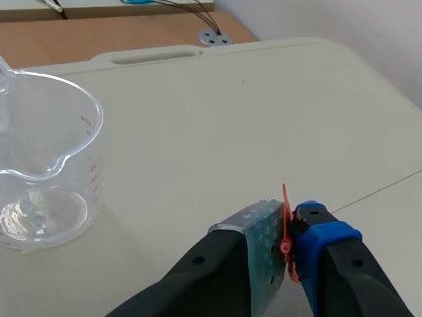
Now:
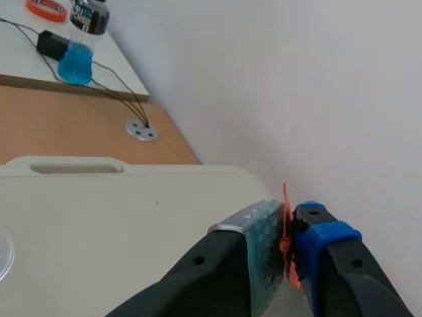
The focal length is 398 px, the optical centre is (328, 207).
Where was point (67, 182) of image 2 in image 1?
[148, 70]
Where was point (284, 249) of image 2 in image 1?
moved
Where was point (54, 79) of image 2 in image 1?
[121, 3]
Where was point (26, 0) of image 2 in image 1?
out of view
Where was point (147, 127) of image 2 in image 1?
[219, 34]
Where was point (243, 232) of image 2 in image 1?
on the gripper
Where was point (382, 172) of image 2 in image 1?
out of view
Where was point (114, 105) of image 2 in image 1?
[183, 19]
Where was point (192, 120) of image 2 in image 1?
[262, 15]
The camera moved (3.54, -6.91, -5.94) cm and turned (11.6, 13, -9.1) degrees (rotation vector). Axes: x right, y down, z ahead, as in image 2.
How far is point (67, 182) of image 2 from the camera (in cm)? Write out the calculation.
Same point in image 1: (148, 70)
Lens distortion: too large to triangulate
Depth by eye ≈ 44.0 cm
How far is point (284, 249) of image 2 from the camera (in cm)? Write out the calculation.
Same point in image 1: it moved, so can't triangulate
Depth by eye ≈ 12.8 cm
